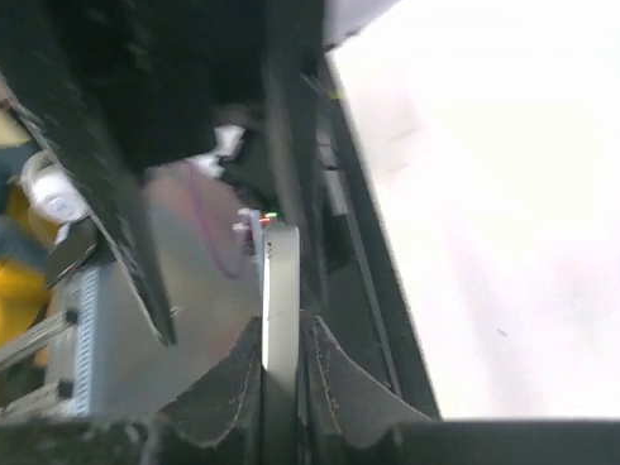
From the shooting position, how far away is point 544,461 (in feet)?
0.10

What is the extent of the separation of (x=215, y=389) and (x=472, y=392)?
38.0cm

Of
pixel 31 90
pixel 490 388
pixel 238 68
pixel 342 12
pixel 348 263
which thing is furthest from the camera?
pixel 342 12

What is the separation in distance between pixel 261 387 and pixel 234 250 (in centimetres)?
55.7

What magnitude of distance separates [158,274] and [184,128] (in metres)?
0.05

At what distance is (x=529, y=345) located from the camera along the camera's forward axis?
40.9 cm

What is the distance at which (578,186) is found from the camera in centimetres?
44.5

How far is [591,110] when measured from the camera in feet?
1.54

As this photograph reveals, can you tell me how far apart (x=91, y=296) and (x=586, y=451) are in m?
0.86

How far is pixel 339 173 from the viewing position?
61.4 cm

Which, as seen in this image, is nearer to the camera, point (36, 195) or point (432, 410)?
point (432, 410)

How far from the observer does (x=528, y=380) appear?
39.8 centimetres

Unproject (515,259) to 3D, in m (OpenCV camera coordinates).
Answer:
(0.184, 0.025, 0.447)

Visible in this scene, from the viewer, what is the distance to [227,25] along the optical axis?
155 millimetres

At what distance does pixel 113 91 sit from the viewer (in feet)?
0.48

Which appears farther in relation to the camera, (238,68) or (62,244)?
(62,244)

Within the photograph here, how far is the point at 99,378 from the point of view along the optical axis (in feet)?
2.30

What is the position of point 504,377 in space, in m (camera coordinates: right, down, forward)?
(0.162, 0.121, 0.409)

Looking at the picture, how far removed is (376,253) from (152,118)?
39.6 centimetres

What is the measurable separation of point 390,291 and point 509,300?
11.6cm

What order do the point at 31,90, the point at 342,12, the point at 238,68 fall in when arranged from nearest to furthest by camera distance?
1. the point at 31,90
2. the point at 238,68
3. the point at 342,12

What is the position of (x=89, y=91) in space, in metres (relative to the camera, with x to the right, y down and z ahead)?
(-0.063, -0.040, 0.140)
